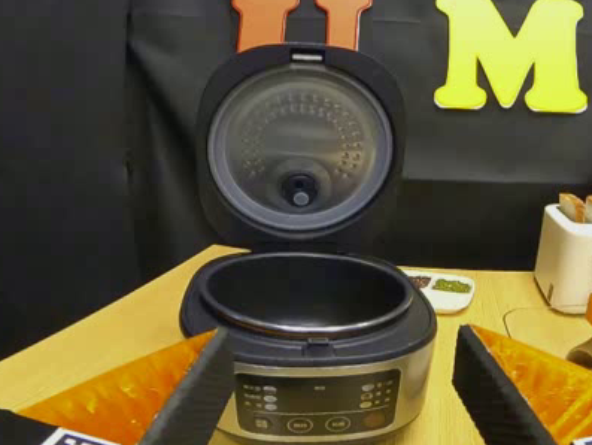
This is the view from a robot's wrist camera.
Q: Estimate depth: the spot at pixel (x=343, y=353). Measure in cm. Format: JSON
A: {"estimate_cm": 33.8}
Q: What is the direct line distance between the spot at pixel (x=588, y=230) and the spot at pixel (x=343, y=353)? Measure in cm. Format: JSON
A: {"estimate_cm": 49.1}
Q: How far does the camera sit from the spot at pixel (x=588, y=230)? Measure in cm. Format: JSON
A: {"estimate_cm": 61.6}
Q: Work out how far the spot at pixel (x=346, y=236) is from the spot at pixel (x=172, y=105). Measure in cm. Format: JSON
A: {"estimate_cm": 69.6}
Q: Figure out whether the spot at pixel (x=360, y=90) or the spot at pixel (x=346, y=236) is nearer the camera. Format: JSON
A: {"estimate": "spot at pixel (x=360, y=90)"}
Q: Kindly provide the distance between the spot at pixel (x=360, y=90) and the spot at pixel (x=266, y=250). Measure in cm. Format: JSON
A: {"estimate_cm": 22.0}
